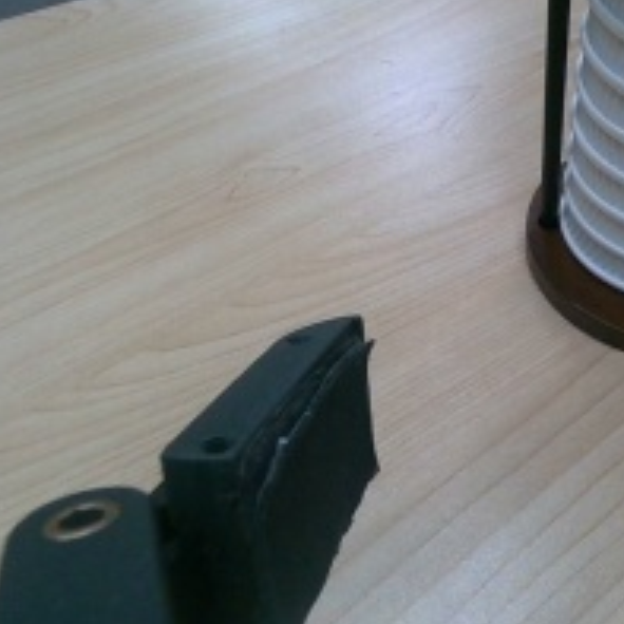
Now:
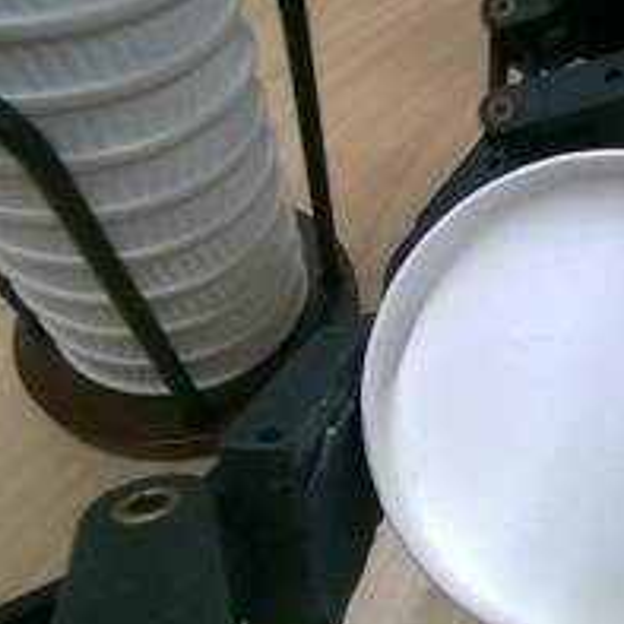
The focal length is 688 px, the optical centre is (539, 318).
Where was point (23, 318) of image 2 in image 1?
[542, 208]
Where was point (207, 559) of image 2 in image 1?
on the gripper
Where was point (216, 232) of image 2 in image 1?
out of view
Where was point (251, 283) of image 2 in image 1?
out of view
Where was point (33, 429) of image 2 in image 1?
[531, 302]
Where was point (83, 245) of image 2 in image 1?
out of view
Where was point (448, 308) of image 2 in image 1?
out of view
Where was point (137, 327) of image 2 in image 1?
out of view
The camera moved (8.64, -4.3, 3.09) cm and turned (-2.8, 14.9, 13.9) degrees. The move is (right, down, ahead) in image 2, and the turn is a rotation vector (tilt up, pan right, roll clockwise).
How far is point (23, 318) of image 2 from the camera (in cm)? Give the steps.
In image 1: (542, 208)
Lens distortion: small
Without the rotation = (542, 208) rotated by (2.8, -14.9, -13.9) degrees = (327, 193)
Disparity in x = 327 - 23 = 304 px
Pixels from centre = 327 - 539 = -212 px
Depth = (focal length · move right - pixels from centre · move ahead) / disparity = (688 · 8.64 - (-212) · 3.09) / 304 = (5944.32 - (-655.08)) / 304 = 6599.4 / 304 = 21.7 cm
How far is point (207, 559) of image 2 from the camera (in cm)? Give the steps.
In image 1: it moves with the camera, so can't triangulate
Depth ≈ 5.6 cm
